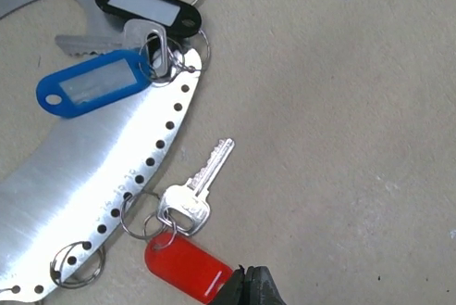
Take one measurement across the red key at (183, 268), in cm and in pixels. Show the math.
True size ≈ 2.2 cm
Edge pixels: (172, 285), (198, 246)
Size in pixels = √((198 - 172)² + (285 - 246)²) = 47 px
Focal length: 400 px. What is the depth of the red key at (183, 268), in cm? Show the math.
Distance = focal length × true size / size in pixels = 400 × 2.2 / 47 = 18.7 cm
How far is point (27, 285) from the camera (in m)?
0.183
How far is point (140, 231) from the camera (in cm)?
19.5
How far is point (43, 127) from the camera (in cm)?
18.5
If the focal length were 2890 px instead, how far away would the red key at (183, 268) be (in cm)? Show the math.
Distance = focal length × true size / size in pixels = 2890 × 2.2 / 47 = 135.3 cm
